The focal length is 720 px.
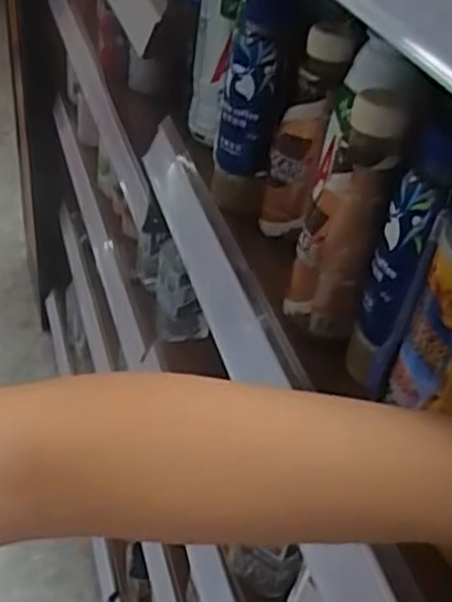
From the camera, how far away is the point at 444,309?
0.340 m

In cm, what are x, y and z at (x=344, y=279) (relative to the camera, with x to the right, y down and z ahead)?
(7.3, -1.3, 44.3)

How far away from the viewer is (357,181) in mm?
415

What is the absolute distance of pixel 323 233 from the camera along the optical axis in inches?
17.09

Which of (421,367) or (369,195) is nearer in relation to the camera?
(421,367)

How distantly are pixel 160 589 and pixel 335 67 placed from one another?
87.7cm

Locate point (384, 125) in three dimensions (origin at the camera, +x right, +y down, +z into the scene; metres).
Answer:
(0.088, -0.098, 0.401)

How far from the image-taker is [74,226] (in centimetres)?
175.9

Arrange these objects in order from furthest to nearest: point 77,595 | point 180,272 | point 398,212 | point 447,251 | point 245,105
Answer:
point 77,595, point 180,272, point 245,105, point 398,212, point 447,251

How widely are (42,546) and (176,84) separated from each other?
100.4cm

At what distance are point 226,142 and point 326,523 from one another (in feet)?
1.241

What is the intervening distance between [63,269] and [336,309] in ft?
4.994

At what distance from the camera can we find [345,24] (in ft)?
1.634

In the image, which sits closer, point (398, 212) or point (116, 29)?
point (398, 212)

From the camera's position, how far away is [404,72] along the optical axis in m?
0.410

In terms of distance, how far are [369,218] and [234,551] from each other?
0.368 meters

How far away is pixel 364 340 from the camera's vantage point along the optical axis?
44.8 cm

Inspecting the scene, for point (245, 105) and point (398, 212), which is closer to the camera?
point (398, 212)

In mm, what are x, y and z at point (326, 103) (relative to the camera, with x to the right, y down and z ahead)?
(69, -135, 490)

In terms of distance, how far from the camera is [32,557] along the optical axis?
148.6 cm

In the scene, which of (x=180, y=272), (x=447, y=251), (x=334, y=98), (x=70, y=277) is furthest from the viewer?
(x=70, y=277)

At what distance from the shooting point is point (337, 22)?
0.496 m

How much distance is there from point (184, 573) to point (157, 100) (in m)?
0.697
